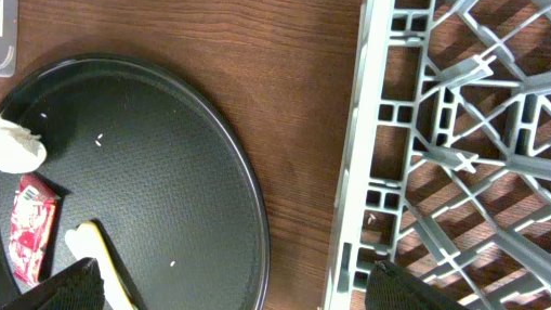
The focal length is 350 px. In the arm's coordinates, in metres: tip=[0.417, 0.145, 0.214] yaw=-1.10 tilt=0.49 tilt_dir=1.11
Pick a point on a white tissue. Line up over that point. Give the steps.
White tissue: pixel (13, 153)
Where the gripper would land: (314, 178)
Gap right in the image ≈ -0.300 m
Gap up in the image ≈ 0.018 m
Image right, in the arm's axes = (cos(yaw), sin(yaw)) = (cos(-1.10), sin(-1.10)) = (0.454, -0.891)
Image up, in the arm's axes = (-sin(yaw), cos(yaw)) = (0.891, 0.454)
Move = gap right × image right + gap up × image up = -0.300 × (0.454, -0.891) + 0.018 × (0.891, 0.454) = (-0.120, 0.275) m
New position = tip + move = (0.417, 0.145) + (-0.120, 0.275) = (0.297, 0.420) m
Length of the move = √((-0.120)² + 0.275²) = 0.300 m
Lined up already (within 0.02 m)? 0.300 ≥ 0.02, so no
